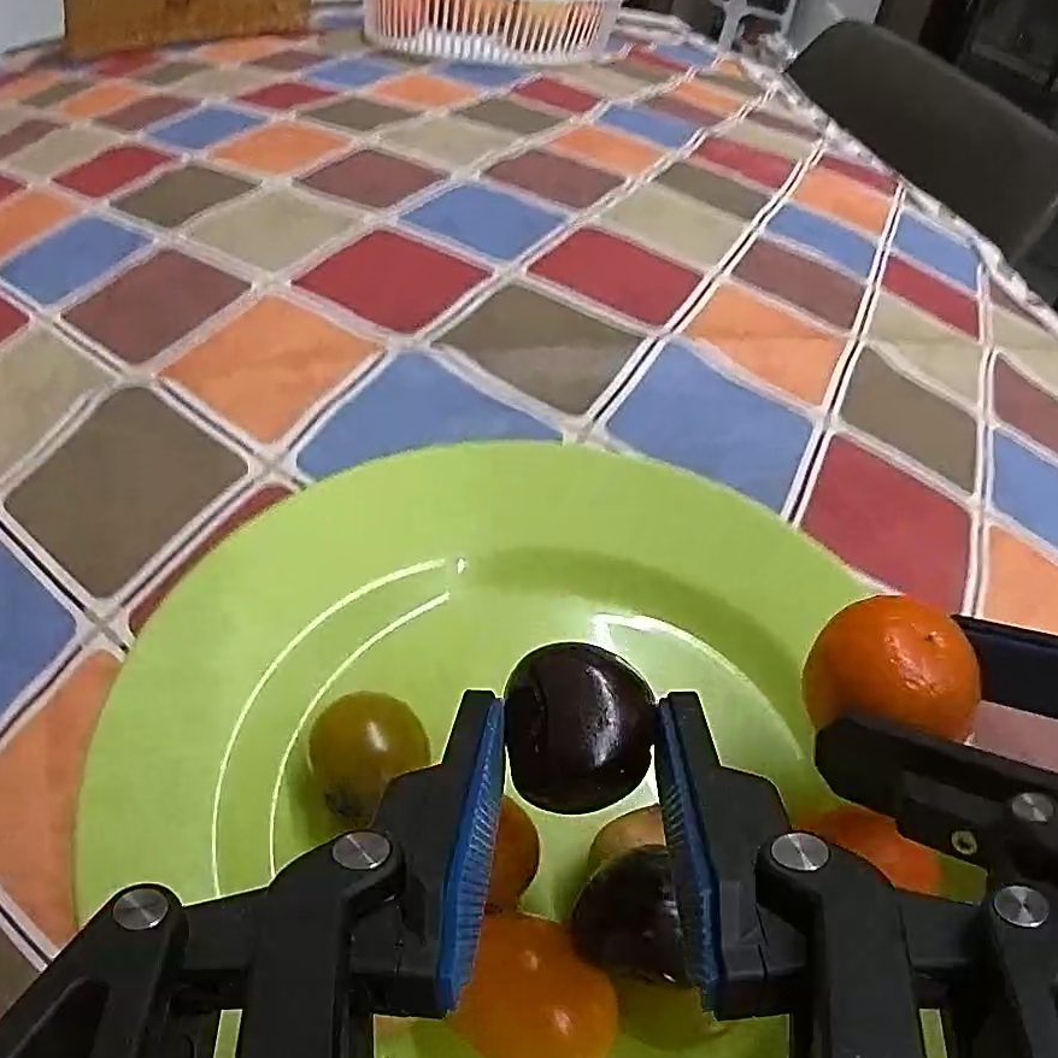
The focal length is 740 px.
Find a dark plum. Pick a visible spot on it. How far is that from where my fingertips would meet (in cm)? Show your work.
Where the fingertips would meet: pixel (577, 718), depth ≈ 13.1 cm
Dark plum: pixel (582, 726), depth ≈ 10.9 cm
Forward = object depth - fingertip depth = 10.9 - 13.1 = -2.2 cm
Right of the fingertips ≈ 0.1 cm
Down from the fingertips ≈ -0.5 cm
Total distance = sqrt(forward^2 + right^2 + down^2) = sqrt((-2.2)^2 + 0.1^2 + (-0.5)^2) = 2.3 cm
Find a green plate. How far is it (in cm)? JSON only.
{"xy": [395, 551], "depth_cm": 19.4}
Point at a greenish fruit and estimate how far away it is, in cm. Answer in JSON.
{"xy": [368, 746], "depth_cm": 14.3}
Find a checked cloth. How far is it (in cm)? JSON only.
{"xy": [407, 274], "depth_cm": 30.5}
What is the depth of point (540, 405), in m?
0.263
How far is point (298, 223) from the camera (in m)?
0.322
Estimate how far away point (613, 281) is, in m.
0.330
